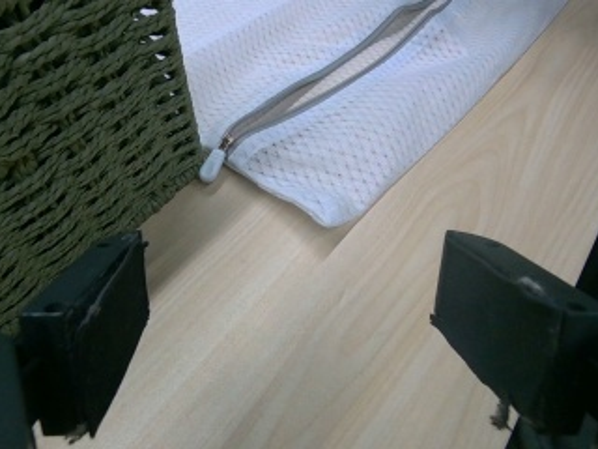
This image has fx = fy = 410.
Compare the depth of the point at (234, 360) and the point at (357, 83); which is closer to the camera?
The point at (234, 360) is closer to the camera.

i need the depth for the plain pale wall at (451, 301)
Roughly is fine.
This image doesn't seem to have a plain pale wall in it.

Find the basket wall and give the pixel.
(34, 159)

Find the depth of the point at (363, 144). Roughly is fine.
Looks like 25 cm.

